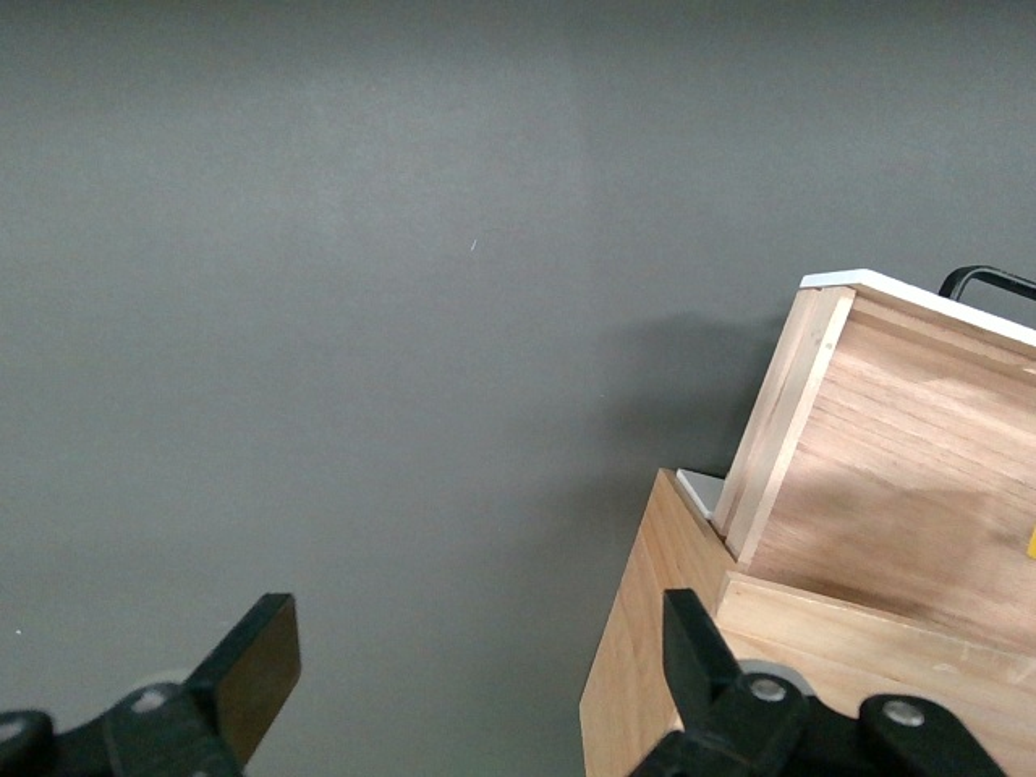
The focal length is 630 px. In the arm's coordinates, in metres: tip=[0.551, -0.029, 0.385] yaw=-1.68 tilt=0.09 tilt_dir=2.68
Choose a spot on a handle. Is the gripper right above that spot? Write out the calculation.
Handle: at (980, 274)
Going straight down, the gripper lands at: (525, 389)
Gap right in the picture ≈ 0.292 m
Gap up in the picture ≈ 0.093 m
Picture right, in the arm's axes = (cos(yaw), sin(yaw)) = (cos(-1.68), sin(-1.68)) = (-0.109, -0.994)
Picture up, in the arm's axes = (-sin(yaw), cos(yaw)) = (0.994, -0.109)
Move = gap right × picture right + gap up × picture up = 0.292 × (-0.109, -0.994) + 0.093 × (0.994, -0.109) = (0.061, -0.300) m
New position = tip + move = (0.551, -0.029) + (0.061, -0.300) = (0.612, -0.329) m
Length of the move = √(0.061² + (-0.300)²) = 0.306 m
Lined up (within 0.02 m)? 0.306 ≥ 0.02, so no
